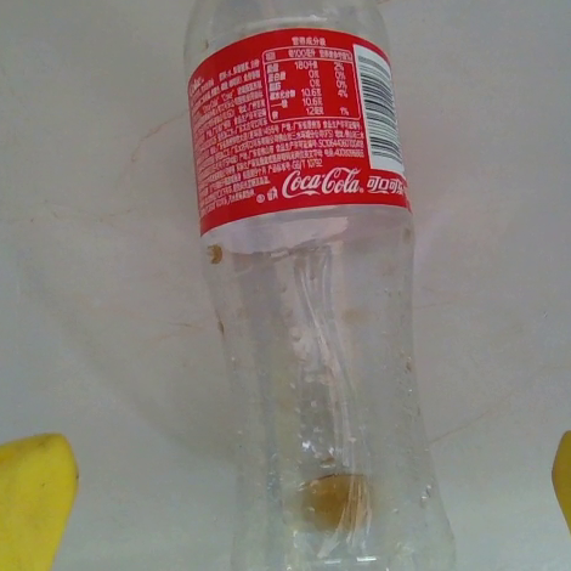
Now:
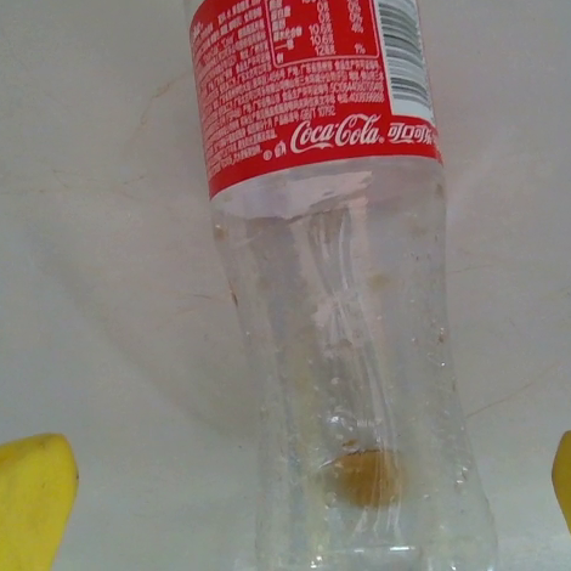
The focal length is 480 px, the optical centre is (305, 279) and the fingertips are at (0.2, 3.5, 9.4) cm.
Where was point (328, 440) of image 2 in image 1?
[307, 460]
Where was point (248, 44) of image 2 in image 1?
[246, 100]
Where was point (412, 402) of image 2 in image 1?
[383, 424]
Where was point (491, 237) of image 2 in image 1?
[452, 277]
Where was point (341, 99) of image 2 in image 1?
[328, 153]
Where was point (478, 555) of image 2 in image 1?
[439, 566]
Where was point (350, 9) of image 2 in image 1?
[337, 77]
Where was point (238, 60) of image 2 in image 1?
[237, 113]
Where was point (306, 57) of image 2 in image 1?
[298, 116]
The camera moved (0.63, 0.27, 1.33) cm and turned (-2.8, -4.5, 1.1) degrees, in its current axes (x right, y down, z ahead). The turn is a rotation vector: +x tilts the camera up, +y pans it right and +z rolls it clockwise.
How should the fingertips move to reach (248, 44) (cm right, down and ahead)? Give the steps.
In image 1: (246, 100)
Lens distortion: small
Without the rotation = (246, 100) rotated by (2.8, 4.5, -1.1) degrees = (280, 75)
Parallax in x = 280 - 248 = 32 px
Pixels from centre = 280 - 305 = -25 px
Depth = (focal length * move right - pixels from centre * move ahead) / parallax = (480 * 0.63 - (-25) * 1.33) / 32 = (302.4 - (-33.25)) / 32 = 335.65 / 32 = 10.5 cm
Right of the camera = (x - centre x) * depth / focal length = (248 - 305) * 10.5 / 480 = -1.2 cm
Down from the camera = (y - centre y) * depth / focal length = (44 - 279) * 10.5 / 480 = -5.1 cm
From the fingertips = (right, down, depth) - fingertips = (-1.2, -5.1, 10.5) - (0.2, 3.5, 9.4) = (-1.4, -8.6, 1.1) cm
Is that point where the fingertips would close? no
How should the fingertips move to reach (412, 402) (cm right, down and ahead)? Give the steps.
In image 1: (383, 424)
Lens distortion: small, but the parallax is too slight for a reliable depth
Estimated depth ~ 14.7 cm
Right of the camera = (x - centre x) * depth / focal length = (412 - 305) * 14.7 / 480 = 3.3 cm
Down from the camera = (y - centre y) * depth / focal length = (402 - 279) * 14.7 / 480 = 3.8 cm
From the fingertips = (right, down, depth) - fingertips = (3.3, 3.8, 14.7) - (0.2, 3.5, 9.4) = (3.1, 0.3, 5.3) cm
Is that point where the fingertips would close? no
